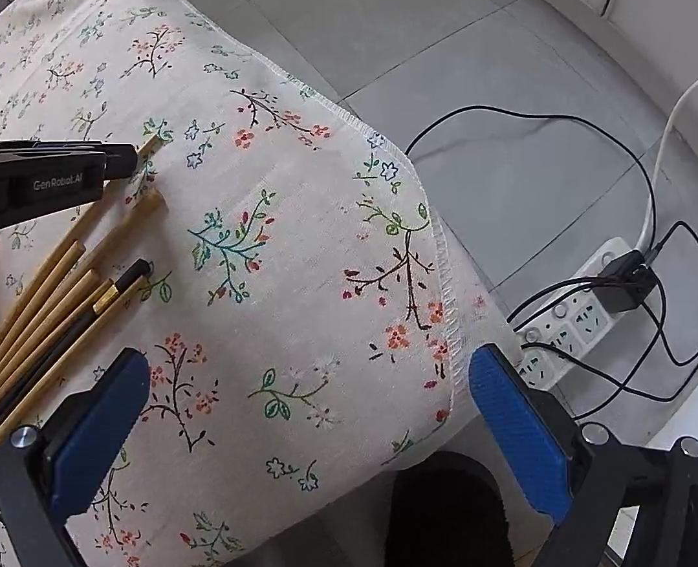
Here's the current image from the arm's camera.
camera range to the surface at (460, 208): 42.4 cm.
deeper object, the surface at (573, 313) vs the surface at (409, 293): The surface at (573, 313).
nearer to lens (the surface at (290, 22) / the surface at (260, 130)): The surface at (260, 130).
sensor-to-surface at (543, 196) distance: 40.9 cm.
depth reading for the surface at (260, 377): 16.4 cm.
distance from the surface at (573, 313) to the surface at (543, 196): 13.8 cm.
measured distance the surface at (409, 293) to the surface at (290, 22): 53.6 cm.
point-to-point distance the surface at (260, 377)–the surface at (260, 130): 11.7 cm.
